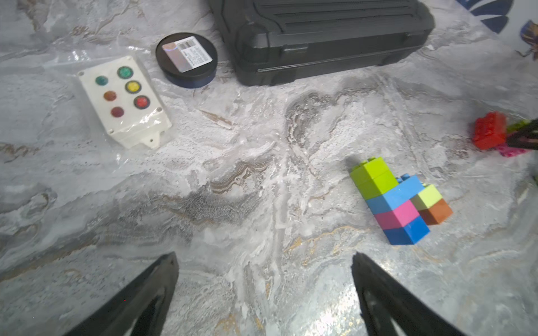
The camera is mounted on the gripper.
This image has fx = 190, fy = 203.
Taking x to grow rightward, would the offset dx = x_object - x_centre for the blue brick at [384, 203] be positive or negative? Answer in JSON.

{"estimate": "positive"}

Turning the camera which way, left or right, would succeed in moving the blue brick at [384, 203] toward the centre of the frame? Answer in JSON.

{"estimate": "right"}

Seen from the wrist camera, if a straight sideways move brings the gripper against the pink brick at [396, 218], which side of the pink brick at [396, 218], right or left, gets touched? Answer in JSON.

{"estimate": "left"}

